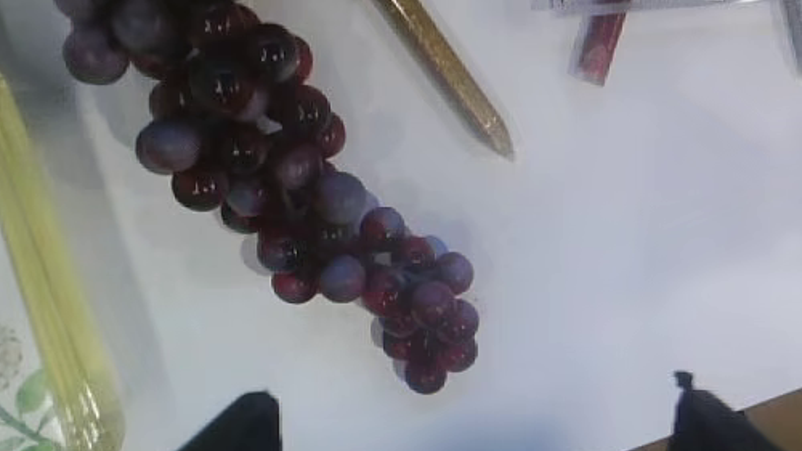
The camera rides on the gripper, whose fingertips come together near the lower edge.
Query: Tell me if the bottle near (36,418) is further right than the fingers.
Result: nope
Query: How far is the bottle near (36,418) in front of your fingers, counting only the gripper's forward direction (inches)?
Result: 4 in
